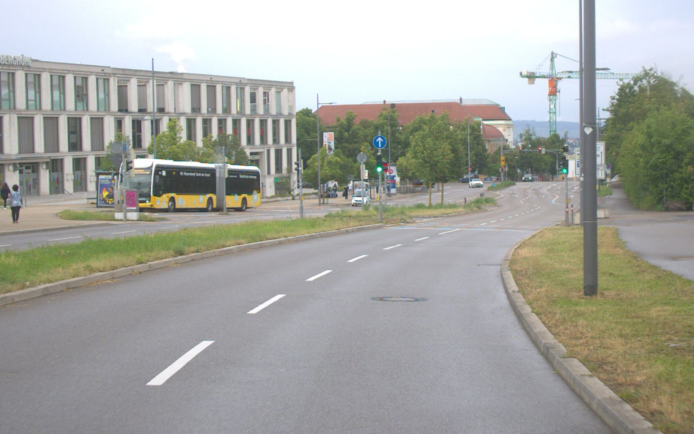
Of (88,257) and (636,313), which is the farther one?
(88,257)

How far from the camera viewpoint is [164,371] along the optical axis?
36.9 ft

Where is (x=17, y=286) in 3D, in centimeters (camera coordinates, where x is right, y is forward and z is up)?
(-465, 1831, -97)

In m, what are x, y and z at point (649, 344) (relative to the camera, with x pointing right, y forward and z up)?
(2.84, 12.22, -1.19)

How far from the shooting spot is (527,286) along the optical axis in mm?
20520

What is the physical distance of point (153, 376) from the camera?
11.0 meters

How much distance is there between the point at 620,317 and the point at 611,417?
6080mm

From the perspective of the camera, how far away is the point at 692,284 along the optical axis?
63.5 ft

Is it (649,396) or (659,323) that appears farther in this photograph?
(659,323)

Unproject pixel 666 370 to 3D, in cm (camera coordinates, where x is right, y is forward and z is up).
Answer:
(258, 1053, -123)

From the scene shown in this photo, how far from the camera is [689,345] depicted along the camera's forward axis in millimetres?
11788

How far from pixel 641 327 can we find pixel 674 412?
5088 millimetres

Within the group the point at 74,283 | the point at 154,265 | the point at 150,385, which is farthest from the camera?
the point at 154,265

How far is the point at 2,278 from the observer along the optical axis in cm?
1910

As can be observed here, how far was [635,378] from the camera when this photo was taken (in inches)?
404

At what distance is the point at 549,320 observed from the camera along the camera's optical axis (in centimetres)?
1497

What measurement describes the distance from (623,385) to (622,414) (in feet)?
4.57

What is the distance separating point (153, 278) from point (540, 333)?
10.4m

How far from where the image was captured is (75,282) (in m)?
19.9

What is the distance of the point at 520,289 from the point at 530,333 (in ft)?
17.1

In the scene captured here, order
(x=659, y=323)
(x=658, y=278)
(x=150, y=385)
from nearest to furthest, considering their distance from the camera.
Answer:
(x=150, y=385) → (x=659, y=323) → (x=658, y=278)

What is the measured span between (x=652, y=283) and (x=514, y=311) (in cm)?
362

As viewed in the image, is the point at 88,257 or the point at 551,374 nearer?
the point at 551,374
